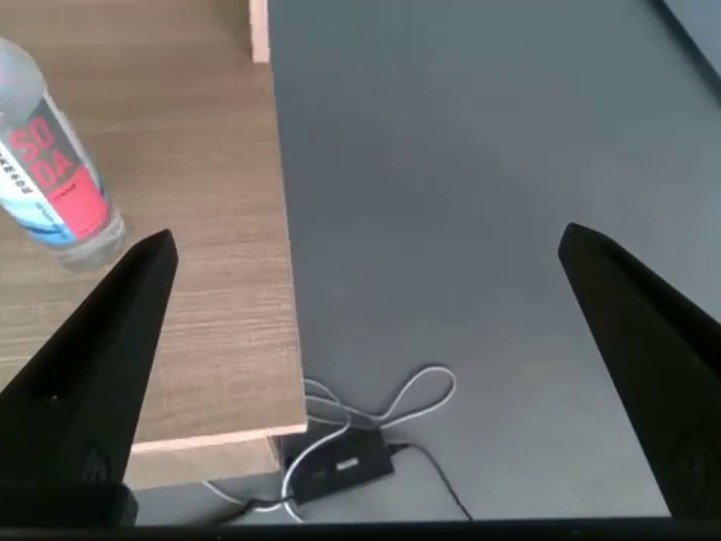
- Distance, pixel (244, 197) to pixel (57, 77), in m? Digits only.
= 0.208
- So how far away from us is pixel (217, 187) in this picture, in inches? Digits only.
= 15.2
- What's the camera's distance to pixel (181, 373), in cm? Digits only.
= 32.3
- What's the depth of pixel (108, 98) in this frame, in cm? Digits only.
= 41.0
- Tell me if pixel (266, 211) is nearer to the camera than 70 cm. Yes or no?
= yes
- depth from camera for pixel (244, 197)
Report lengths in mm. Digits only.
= 386
